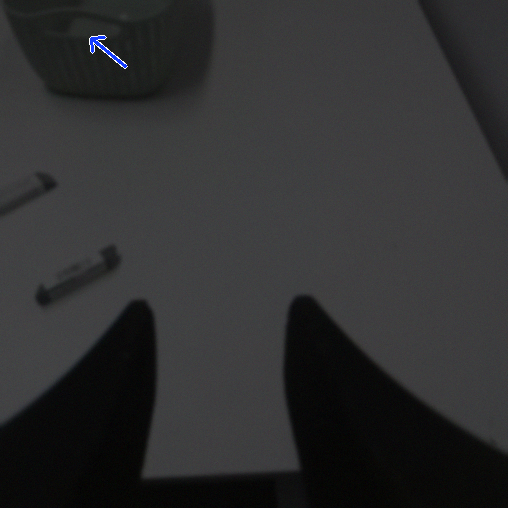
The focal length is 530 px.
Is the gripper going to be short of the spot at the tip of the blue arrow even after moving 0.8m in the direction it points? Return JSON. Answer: {"estimate": false}
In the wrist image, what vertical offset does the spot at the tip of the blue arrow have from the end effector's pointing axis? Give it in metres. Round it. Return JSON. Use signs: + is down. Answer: {"down_m": -0.03}
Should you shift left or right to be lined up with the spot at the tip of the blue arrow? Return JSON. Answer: {"estimate": "left"}
